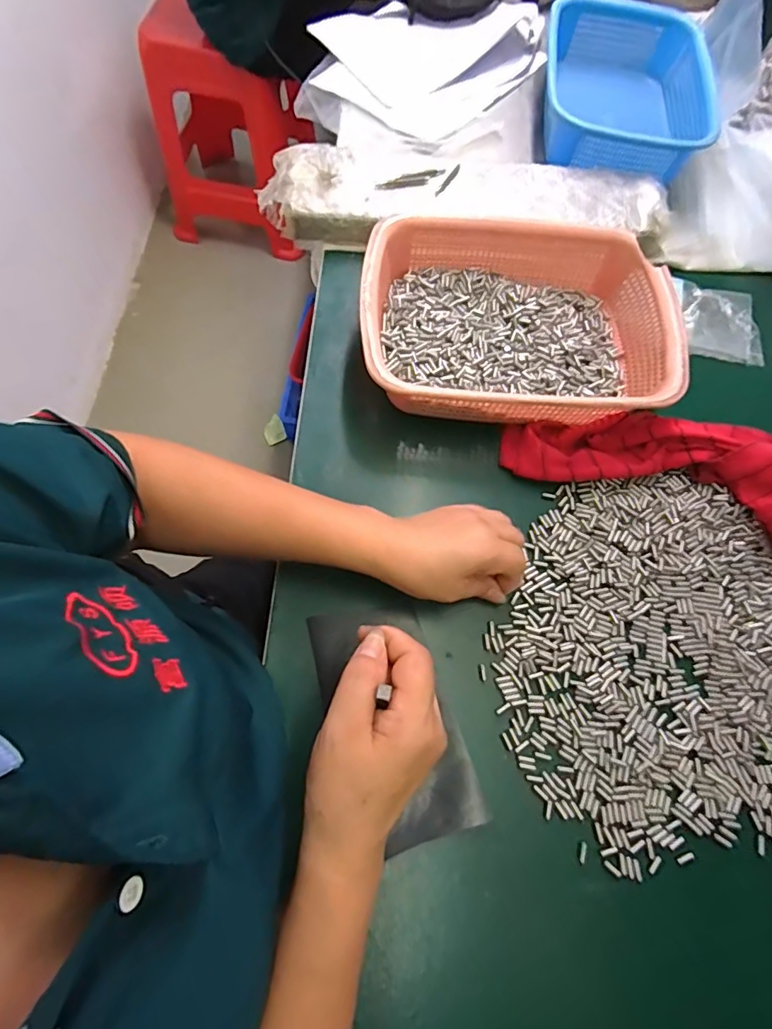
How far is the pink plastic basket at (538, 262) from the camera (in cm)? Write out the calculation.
Edges: (359, 321), (686, 329)
True size ≈ 32.5 cm
Size in pixels = √((686 - 359)² + (329 - 321)²) = 327 px
Focal length ≈ 500 px
Depth = focal length · true size / size in pixels = 500 · 32.5 / 327 = 49.7 cm
